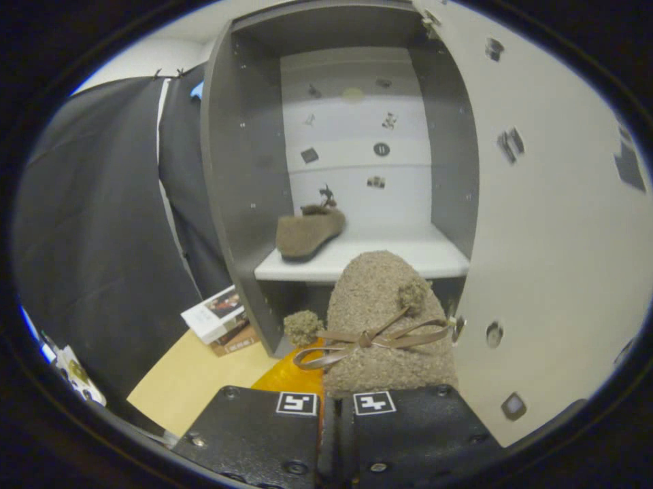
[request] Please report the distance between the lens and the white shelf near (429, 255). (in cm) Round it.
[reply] ~33 centimeters
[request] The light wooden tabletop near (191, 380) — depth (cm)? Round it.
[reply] ~40 centimeters
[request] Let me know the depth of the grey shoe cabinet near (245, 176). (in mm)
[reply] ~325 millimeters
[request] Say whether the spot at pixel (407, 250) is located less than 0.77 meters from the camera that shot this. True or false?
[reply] true
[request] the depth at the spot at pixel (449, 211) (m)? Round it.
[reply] ~0.37 meters
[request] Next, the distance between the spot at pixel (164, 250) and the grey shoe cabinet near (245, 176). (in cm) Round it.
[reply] ~86 centimeters
